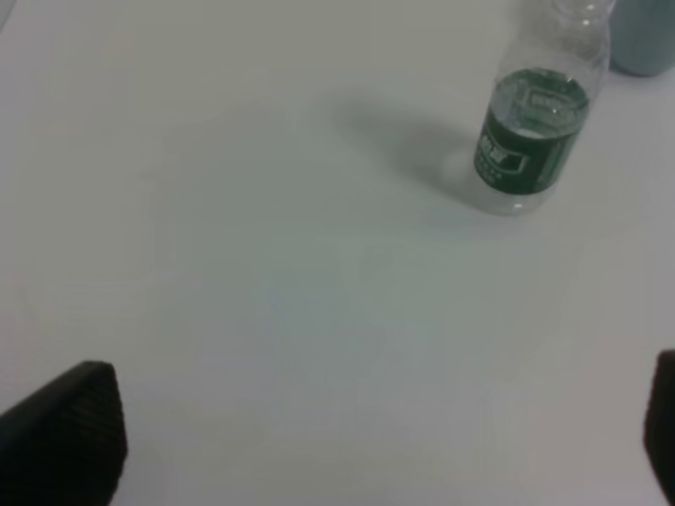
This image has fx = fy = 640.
[request] What's the distance to the dark green label seen at (538, 113) from the camera position?
[reply] 343mm.
[request] Wider than 70mm? I mean the dark green label seen at (538, 113).
[reply] No.
[request] How far is the dark green label seen at (538, 113) from the bottle seen at (554, 69)?
[reply] 24mm.
